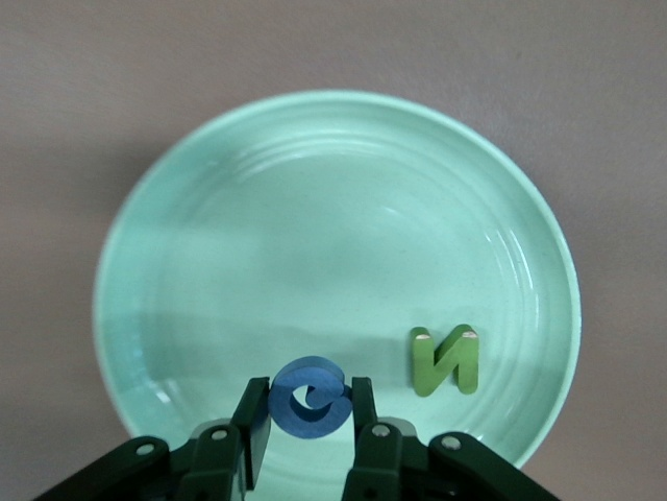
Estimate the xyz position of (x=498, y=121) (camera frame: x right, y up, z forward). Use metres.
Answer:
(0.067, 0.054, 0.166)

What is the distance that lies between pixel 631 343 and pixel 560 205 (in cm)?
7.6

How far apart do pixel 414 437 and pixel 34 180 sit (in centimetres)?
18.9

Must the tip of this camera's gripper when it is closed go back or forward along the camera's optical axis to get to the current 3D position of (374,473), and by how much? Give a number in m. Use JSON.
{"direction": "back", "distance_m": 0.073}

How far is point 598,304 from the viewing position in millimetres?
182

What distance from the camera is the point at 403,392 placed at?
19.1cm

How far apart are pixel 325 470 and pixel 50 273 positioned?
16.2 cm

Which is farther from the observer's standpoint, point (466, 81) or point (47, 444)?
point (47, 444)

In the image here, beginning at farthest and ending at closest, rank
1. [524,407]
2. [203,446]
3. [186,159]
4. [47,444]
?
[47,444], [524,407], [186,159], [203,446]

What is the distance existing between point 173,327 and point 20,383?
91 millimetres

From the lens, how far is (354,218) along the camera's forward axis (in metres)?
0.174

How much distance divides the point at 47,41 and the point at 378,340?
0.189m

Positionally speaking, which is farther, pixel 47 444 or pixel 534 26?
pixel 47 444

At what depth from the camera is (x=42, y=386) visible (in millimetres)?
201

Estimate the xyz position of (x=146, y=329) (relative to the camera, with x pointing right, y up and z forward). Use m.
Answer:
(-0.085, -0.035, 0.180)

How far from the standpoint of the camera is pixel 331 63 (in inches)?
6.44

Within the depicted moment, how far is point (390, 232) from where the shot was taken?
175mm

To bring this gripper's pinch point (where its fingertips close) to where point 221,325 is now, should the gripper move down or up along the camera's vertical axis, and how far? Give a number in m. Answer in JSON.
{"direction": "up", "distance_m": 0.026}

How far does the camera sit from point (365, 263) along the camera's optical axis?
0.585 feet

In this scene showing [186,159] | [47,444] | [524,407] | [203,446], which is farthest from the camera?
[47,444]

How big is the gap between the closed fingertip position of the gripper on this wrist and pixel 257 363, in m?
0.038

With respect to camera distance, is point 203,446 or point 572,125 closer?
point 203,446

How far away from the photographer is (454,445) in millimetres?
106

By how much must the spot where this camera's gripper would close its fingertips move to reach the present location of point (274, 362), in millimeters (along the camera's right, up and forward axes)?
(-18, 8, 26)

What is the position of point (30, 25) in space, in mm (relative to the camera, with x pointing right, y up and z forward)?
(-124, 92, 163)

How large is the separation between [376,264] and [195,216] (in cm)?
8.1

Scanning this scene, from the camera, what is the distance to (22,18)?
163 mm
